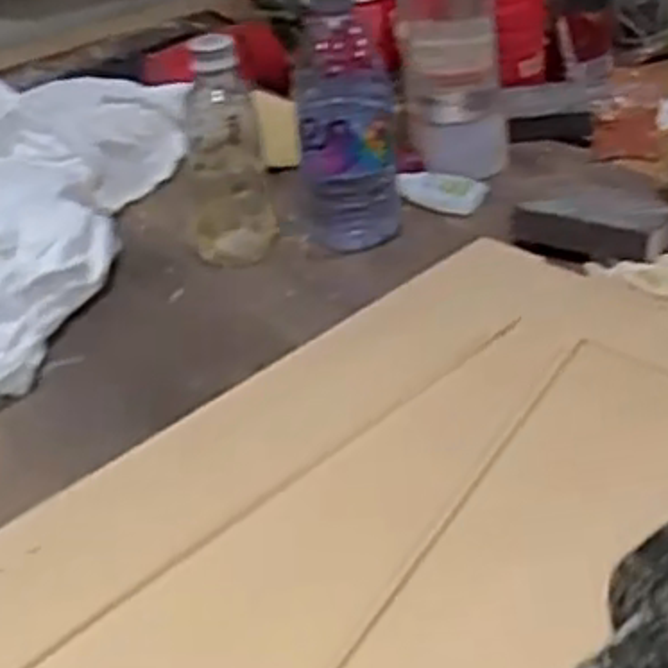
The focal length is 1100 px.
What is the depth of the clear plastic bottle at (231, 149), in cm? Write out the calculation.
Edges: (217, 33), (237, 263)
Actual size ≈ 16.4 cm
Apparent size = √((237 - 217)² + (263 - 33)²) = 231 px
Depth = focal length × actual size / apparent size = 1100 × 16.4 / 231 = 78.1 cm
